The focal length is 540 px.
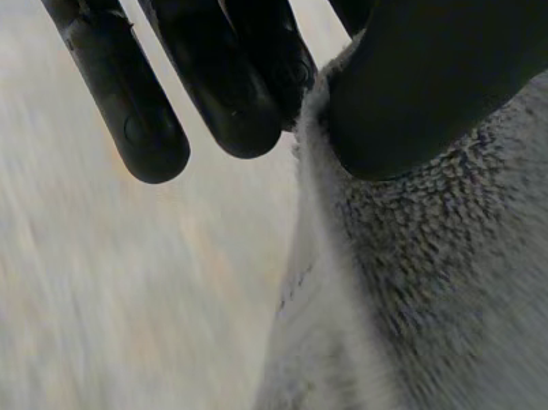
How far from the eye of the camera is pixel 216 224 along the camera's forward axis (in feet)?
1.836

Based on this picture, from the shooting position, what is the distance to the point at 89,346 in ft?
1.801

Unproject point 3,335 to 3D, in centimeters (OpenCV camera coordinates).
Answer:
(-26.6, 12.8, 55.6)

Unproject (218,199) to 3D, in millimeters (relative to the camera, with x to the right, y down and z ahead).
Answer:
(-56, -6, 563)

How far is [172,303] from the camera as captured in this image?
550mm

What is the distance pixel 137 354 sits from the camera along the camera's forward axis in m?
0.545

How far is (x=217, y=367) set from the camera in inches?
21.17

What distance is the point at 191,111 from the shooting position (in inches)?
22.76

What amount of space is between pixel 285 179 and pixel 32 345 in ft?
0.983

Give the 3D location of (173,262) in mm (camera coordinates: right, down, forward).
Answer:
(-101, 57, 556)

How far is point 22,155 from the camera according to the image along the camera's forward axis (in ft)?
1.914

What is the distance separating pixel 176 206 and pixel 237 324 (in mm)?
136

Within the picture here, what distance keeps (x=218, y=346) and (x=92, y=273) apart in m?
0.149

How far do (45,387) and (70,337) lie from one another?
5.1cm

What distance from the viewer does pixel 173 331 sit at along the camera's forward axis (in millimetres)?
546

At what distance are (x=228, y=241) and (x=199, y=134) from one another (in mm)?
119

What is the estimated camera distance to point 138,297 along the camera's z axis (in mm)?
553

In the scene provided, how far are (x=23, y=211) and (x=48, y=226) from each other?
0.032 metres
